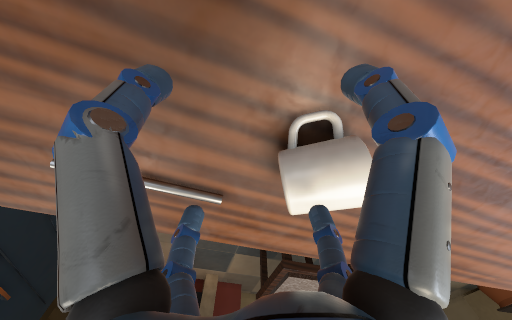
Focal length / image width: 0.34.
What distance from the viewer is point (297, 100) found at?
8.57 inches

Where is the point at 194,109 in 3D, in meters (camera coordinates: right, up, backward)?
(-0.072, 0.059, -0.223)

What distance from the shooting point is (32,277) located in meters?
1.172

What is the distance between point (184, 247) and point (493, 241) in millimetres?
601

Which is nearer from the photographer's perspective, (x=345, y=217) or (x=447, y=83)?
(x=447, y=83)

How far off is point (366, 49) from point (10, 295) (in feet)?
6.299

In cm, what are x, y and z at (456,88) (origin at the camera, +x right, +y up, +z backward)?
(22.3, 8.0, -21.1)

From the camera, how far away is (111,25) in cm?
17.6

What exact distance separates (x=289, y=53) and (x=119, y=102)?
172mm

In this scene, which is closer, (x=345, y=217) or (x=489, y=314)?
(x=345, y=217)

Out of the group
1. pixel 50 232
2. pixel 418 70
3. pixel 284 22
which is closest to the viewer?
pixel 284 22

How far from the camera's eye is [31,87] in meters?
0.208

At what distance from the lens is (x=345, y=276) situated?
0.113 metres

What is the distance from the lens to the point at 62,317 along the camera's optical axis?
1.827m

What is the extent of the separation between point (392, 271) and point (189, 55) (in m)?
0.220

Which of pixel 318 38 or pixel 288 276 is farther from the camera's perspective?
pixel 288 276

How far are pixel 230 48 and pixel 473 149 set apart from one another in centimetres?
34.2

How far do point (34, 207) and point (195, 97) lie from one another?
35.6 centimetres

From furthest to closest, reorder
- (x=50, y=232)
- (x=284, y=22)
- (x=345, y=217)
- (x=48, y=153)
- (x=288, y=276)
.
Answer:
1. (x=50, y=232)
2. (x=288, y=276)
3. (x=345, y=217)
4. (x=48, y=153)
5. (x=284, y=22)

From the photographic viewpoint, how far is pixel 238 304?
2145 millimetres

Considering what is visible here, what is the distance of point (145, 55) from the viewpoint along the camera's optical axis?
19.1 centimetres

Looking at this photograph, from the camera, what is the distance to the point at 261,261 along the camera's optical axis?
1.500 metres

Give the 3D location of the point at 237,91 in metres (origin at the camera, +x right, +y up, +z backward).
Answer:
(-0.021, 0.076, -0.212)
